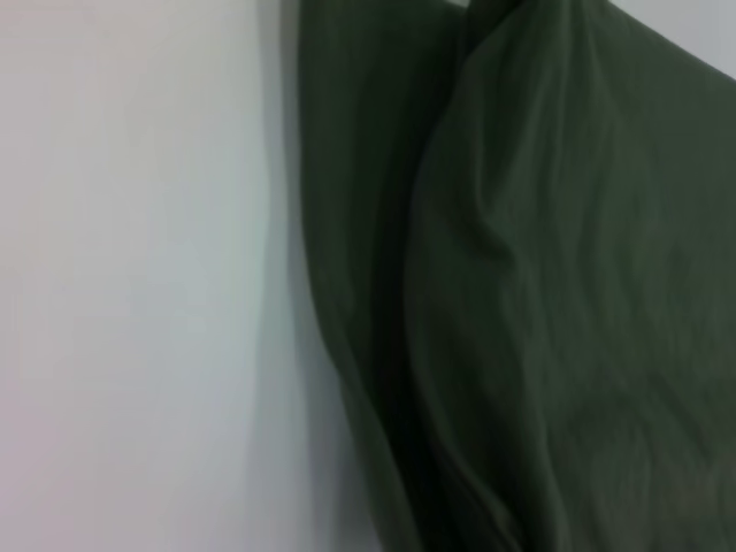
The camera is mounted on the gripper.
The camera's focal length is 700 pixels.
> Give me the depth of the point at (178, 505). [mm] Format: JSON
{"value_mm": 167}
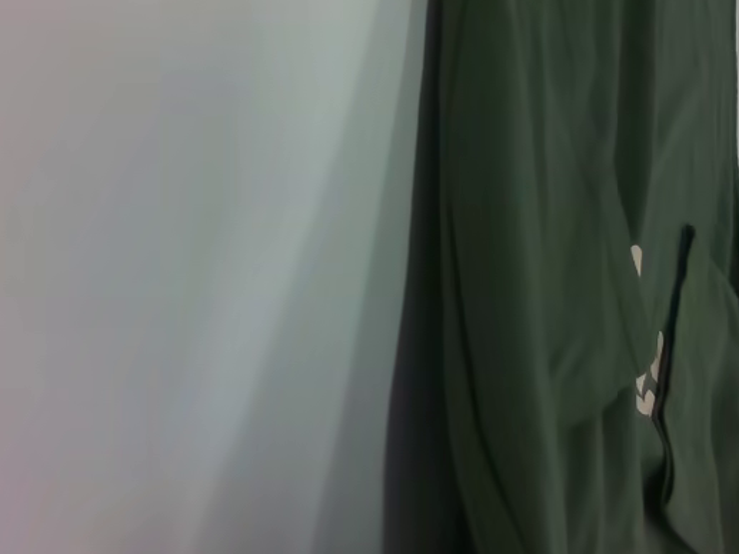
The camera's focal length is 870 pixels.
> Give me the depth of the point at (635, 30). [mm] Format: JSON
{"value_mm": 408}
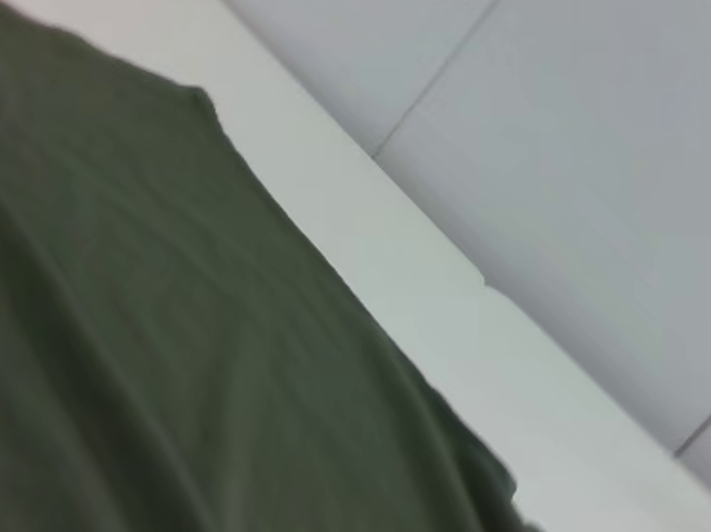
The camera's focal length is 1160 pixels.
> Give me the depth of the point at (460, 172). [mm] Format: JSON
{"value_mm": 1028}
